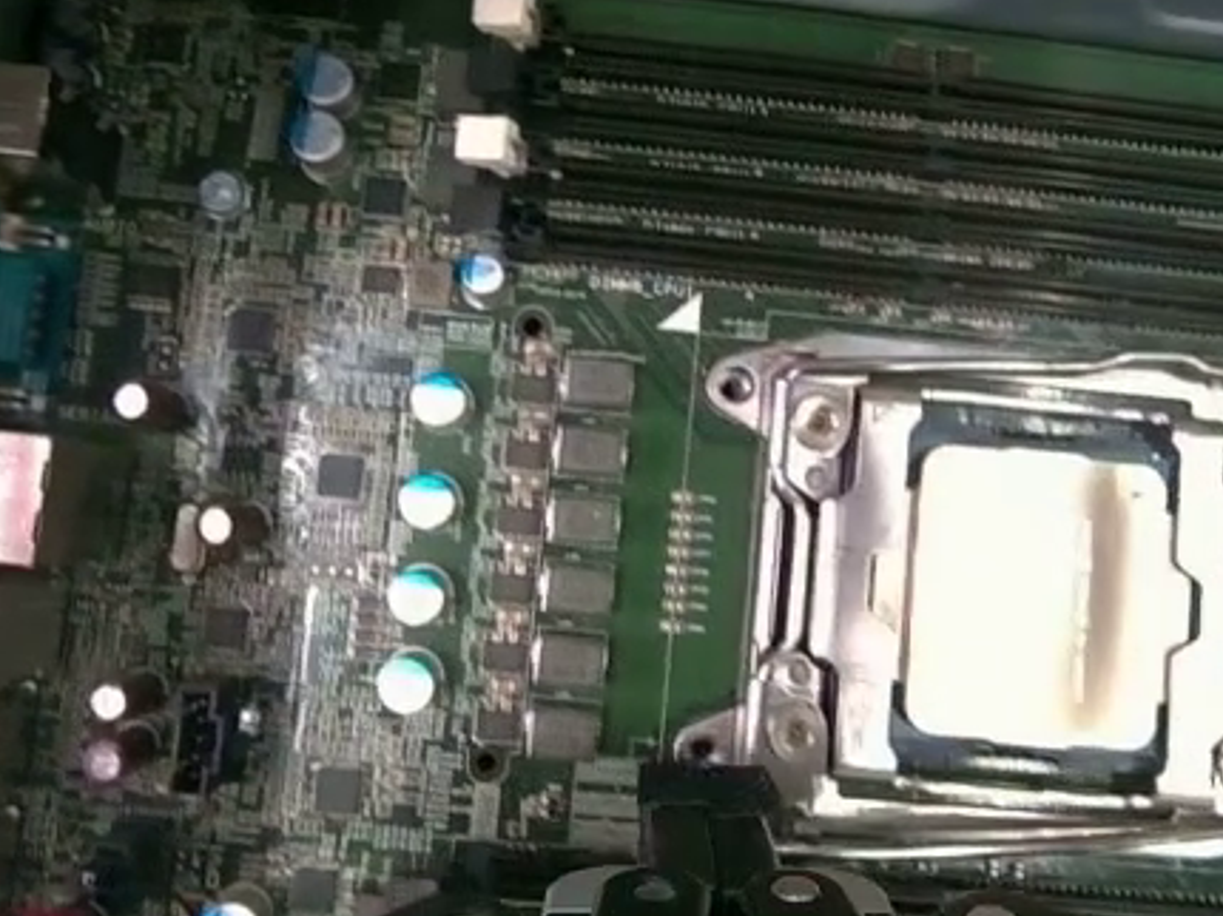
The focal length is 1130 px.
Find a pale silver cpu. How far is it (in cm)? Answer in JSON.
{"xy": [1019, 644], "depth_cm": 16.9}
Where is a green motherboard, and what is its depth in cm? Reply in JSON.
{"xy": [300, 302], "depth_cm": 17.6}
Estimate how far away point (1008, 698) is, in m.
0.168
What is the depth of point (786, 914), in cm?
10.7
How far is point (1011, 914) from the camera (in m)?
0.109
